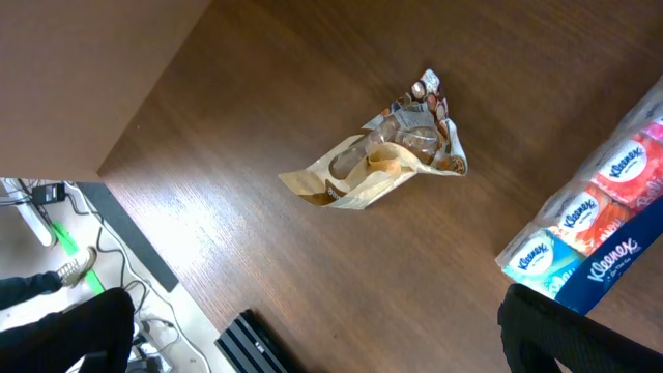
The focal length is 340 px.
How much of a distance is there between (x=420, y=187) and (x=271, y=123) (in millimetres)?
215

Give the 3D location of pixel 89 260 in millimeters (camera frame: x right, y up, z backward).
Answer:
(-1329, -402, -1827)

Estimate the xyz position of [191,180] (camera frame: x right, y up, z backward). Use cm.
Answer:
(-21.1, 1.0, -50.2)

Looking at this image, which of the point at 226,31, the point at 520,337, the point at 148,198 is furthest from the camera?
the point at 148,198

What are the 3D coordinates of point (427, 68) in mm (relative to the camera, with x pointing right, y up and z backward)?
(112, 139, -394)

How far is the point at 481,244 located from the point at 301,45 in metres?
0.34

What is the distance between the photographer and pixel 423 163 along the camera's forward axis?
0.34 metres

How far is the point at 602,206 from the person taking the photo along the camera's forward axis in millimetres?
284

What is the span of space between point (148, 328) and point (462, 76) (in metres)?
1.88

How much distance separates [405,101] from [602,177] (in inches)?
8.07

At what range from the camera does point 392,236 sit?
399 mm

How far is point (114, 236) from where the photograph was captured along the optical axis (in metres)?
1.78

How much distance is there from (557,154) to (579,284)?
0.438ft

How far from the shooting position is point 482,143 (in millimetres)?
371

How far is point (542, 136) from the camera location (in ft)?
1.16

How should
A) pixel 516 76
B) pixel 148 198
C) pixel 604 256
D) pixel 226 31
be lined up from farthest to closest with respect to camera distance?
pixel 148 198, pixel 226 31, pixel 516 76, pixel 604 256

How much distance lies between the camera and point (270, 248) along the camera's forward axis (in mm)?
452

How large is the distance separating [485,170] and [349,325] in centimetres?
24.3

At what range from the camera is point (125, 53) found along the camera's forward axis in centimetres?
46.5

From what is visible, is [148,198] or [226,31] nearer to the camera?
[226,31]

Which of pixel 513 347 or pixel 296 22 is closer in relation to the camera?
pixel 513 347

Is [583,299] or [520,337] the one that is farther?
[583,299]

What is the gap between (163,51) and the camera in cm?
50.4
